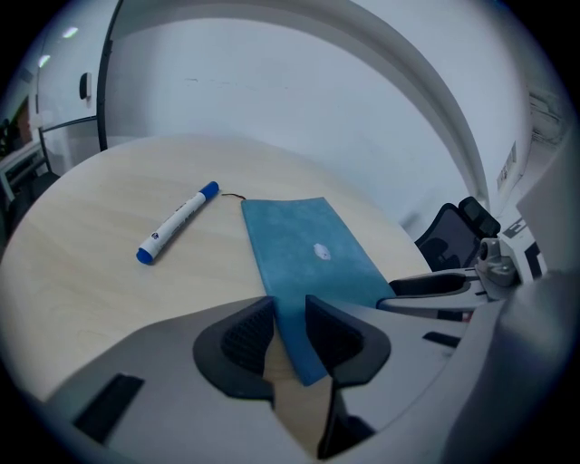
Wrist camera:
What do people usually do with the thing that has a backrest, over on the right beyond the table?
It's a chair, so people sit on it.

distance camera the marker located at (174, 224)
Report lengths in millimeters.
Approximately 118 mm.

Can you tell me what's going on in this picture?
A gripper with black fingertips reaches over a light wooden table holding a blue-green notebook and a white marker with blue ends.

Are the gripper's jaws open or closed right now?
Slightly open

